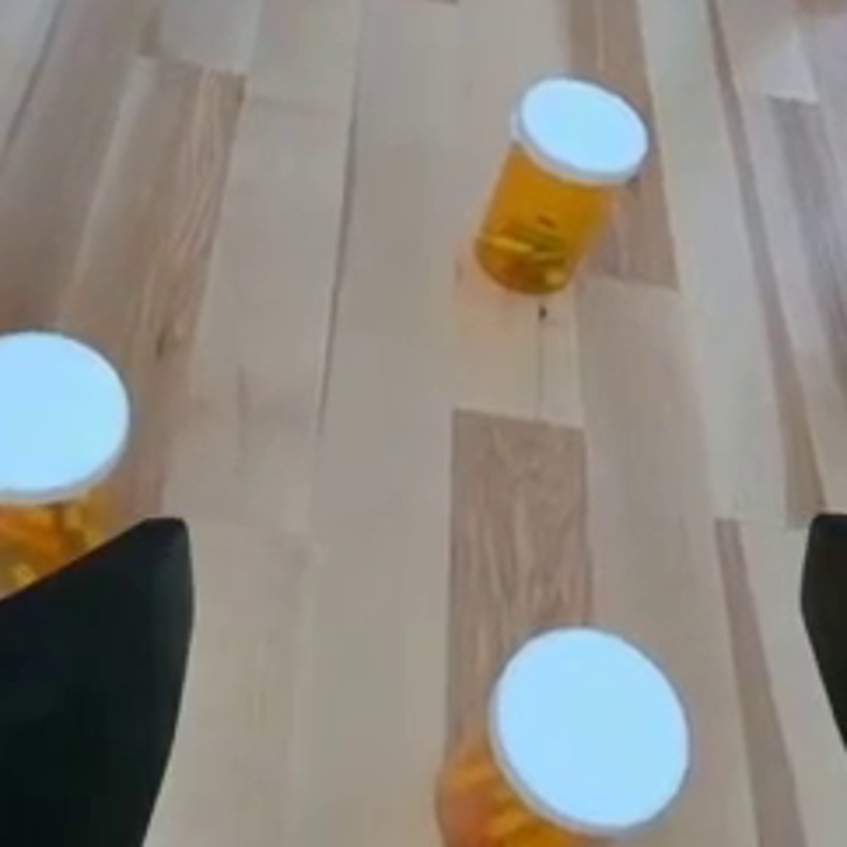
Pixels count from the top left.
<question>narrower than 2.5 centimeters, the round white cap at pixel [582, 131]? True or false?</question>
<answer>False.</answer>
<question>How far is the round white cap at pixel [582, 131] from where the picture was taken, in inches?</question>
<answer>I'd say 14.8 inches.</answer>
